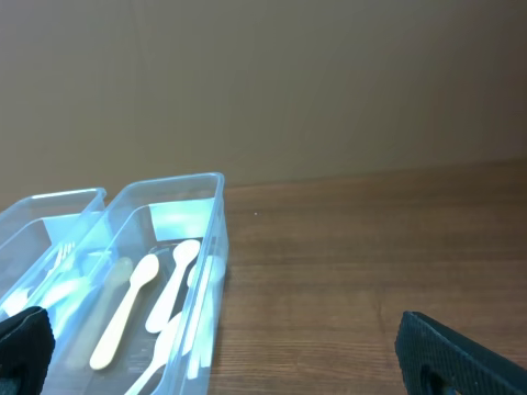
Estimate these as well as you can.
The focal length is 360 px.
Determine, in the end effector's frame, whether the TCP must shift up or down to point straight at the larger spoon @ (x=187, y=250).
Down.
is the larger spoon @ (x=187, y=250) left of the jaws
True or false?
True.
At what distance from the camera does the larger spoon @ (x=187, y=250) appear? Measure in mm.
462 mm.
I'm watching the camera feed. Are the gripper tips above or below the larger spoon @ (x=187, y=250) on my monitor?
Below.
